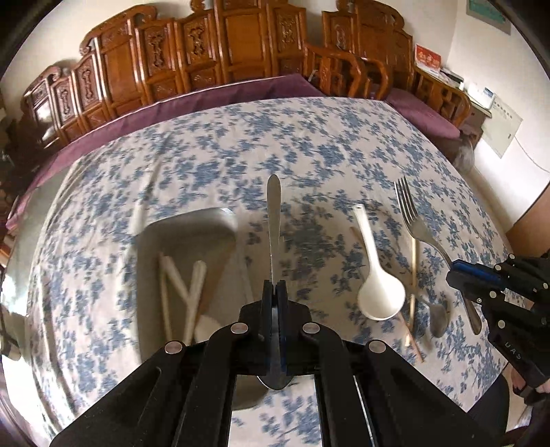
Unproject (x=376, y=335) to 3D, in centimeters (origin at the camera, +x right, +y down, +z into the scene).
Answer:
(11.8, 11.8, 20.6)

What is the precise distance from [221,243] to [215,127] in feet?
1.02

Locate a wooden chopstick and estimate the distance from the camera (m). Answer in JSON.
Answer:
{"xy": [414, 275], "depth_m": 0.238}

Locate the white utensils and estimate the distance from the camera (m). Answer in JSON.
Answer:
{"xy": [182, 285], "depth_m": 0.233}

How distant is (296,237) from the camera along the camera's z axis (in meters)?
0.28

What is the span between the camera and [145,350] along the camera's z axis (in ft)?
0.51

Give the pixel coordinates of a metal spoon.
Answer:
(274, 220)

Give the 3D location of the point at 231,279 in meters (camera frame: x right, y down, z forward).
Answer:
(-0.051, 0.053, 0.245)

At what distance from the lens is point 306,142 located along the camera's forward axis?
39.2 cm

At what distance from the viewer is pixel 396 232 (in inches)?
11.01

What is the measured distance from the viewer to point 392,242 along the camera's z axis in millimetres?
271

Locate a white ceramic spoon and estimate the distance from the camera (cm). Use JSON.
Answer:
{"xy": [376, 289], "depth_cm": 22.4}

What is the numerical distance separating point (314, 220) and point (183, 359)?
0.834 feet

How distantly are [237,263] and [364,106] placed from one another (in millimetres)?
594

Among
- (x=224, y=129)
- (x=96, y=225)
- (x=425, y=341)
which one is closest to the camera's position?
(x=425, y=341)

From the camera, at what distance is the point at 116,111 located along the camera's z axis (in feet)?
2.66

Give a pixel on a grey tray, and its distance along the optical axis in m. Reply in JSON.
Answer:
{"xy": [193, 227], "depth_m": 0.248}

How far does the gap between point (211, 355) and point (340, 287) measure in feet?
0.67

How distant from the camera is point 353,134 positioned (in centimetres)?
41.7

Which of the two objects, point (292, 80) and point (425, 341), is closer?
point (425, 341)

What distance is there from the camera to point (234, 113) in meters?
0.47
